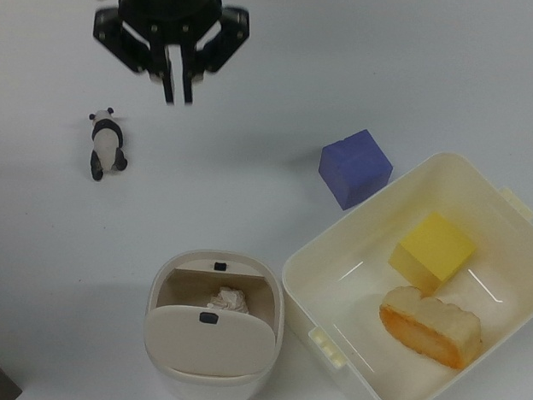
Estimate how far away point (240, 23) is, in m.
0.632
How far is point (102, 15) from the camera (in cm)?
63.4
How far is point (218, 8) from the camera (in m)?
0.616
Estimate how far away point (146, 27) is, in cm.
61.6
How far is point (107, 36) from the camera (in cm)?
63.4
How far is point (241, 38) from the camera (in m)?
0.638
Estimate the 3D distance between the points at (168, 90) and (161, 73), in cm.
2.5
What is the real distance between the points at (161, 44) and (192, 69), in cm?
4.1
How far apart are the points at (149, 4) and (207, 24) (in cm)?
6.6
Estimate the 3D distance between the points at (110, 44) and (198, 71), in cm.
8.0
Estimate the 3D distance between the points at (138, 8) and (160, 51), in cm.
6.4
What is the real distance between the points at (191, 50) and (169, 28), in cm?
2.7
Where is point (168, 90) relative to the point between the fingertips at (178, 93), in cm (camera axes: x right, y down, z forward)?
-0.8, 0.0, -2.0
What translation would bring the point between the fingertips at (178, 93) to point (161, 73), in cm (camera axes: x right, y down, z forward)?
-1.1, -1.1, -4.2
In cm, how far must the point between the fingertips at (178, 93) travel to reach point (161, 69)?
4.9
